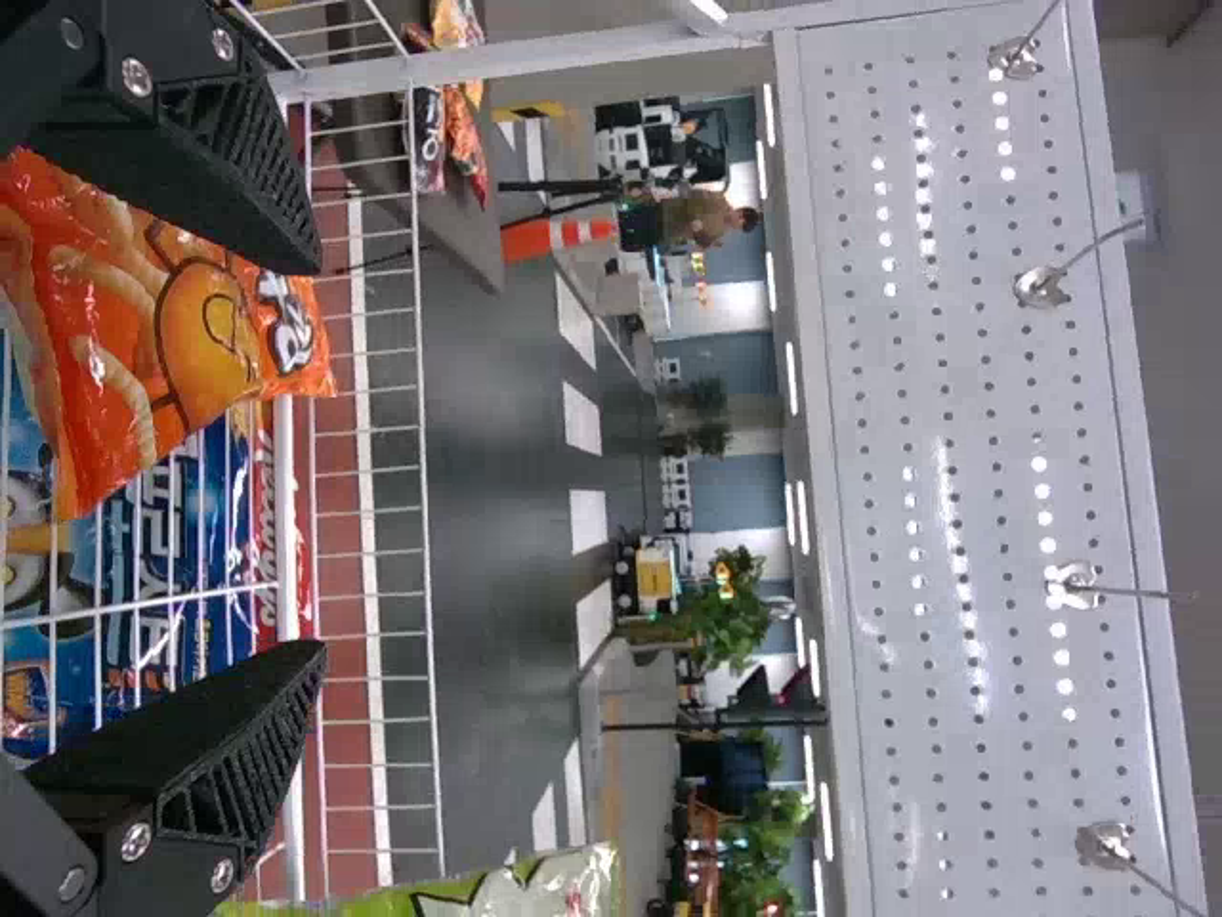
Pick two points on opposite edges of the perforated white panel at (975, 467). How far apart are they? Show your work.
Actual size ≈ 19.5 cm
Edges: (814, 483), (1151, 451)
Size in the image = √((1151 − 814)² + (483 − 451)²) = 339 px
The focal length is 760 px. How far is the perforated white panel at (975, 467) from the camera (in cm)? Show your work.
Distance from the camera = focal length × actual size / size in the image = 760 × 19.5 / 339 = 43.7 cm
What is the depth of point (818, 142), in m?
0.467
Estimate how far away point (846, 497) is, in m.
0.454
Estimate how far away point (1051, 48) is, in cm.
46.0
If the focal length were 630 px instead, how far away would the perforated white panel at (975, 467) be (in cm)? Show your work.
Distance from the camera = focal length × actual size / size in the image = 630 × 19.5 / 339 = 36.2 cm
